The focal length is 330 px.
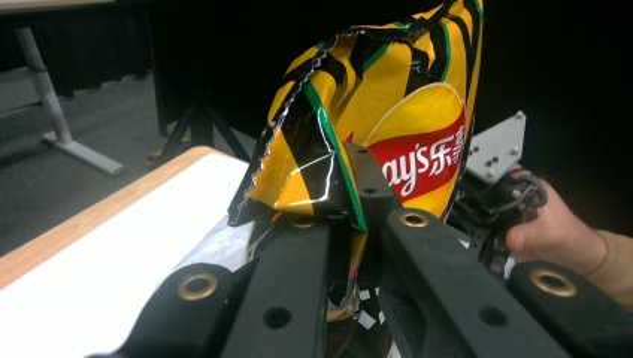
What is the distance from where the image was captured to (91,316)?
320 mm

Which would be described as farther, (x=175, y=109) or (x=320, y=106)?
(x=175, y=109)

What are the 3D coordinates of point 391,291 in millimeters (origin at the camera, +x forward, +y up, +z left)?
(82, -28, -19)

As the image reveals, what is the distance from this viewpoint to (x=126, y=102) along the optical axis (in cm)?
203.9

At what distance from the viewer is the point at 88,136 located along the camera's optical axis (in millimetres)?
1684

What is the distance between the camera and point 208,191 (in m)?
0.499

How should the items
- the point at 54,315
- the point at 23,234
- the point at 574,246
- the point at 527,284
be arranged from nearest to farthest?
the point at 527,284 → the point at 574,246 → the point at 54,315 → the point at 23,234

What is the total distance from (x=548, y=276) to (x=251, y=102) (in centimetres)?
139.6

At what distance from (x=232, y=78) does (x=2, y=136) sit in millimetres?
1245

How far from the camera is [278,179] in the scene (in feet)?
0.288

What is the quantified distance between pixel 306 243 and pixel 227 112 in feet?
4.896

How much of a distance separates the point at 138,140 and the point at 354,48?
187.4 centimetres

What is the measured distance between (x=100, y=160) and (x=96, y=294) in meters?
1.406

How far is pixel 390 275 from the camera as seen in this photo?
0.081 m

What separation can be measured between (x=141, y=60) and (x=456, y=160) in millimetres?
2637

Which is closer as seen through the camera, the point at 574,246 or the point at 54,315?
the point at 574,246

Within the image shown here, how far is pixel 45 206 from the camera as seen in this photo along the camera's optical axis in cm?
127.6

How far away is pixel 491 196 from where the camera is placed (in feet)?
0.940

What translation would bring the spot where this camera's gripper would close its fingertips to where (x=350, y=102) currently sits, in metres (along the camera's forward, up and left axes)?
(0.014, 0.024, -0.008)

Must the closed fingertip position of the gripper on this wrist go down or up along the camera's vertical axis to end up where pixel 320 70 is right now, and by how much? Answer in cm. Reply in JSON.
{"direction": "up", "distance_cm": 2.9}

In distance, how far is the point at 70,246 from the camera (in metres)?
0.380

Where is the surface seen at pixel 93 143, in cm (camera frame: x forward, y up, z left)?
(163.4, 18.0, 113.4)

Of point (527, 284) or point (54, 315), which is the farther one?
point (54, 315)

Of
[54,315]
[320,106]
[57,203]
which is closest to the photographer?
[320,106]

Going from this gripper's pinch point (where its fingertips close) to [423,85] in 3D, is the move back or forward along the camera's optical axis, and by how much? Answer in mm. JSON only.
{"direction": "forward", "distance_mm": 29}

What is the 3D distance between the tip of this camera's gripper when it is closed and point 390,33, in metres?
0.057

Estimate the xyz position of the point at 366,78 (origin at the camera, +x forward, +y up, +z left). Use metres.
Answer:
(0.121, 0.038, -0.019)
